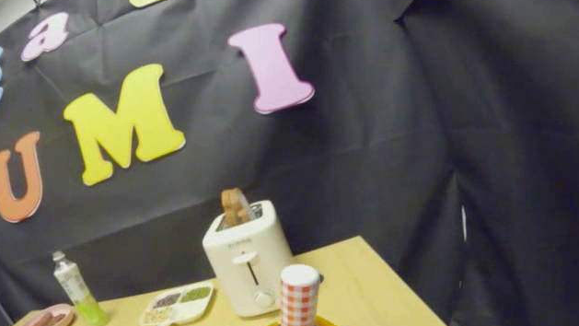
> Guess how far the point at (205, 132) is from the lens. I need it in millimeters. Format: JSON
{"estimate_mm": 786}
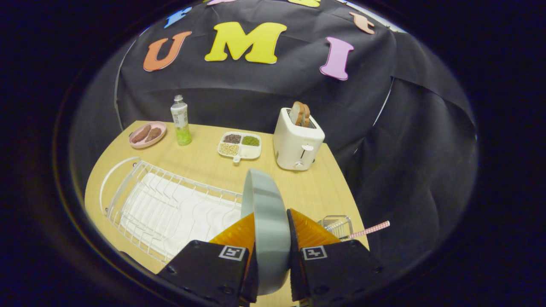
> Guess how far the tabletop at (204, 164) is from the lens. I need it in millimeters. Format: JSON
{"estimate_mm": 424}
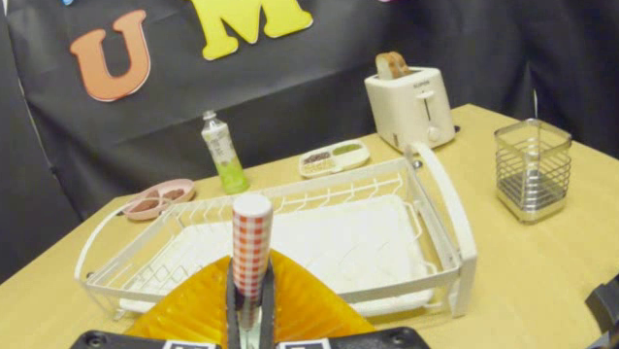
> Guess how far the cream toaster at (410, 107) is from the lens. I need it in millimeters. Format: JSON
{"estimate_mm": 566}
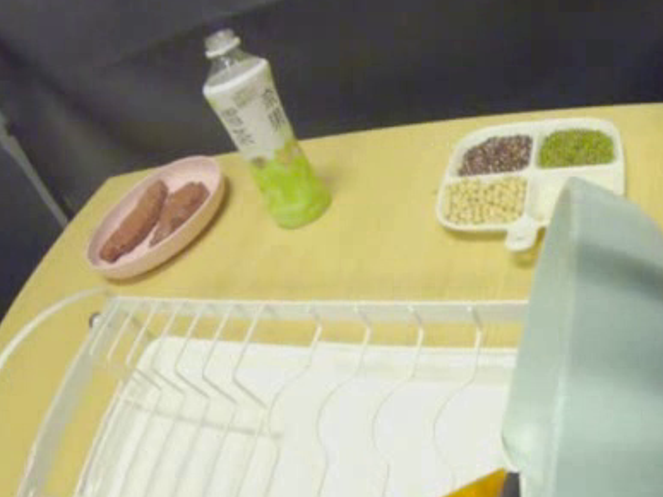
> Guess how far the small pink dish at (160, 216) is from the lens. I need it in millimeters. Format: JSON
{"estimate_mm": 710}
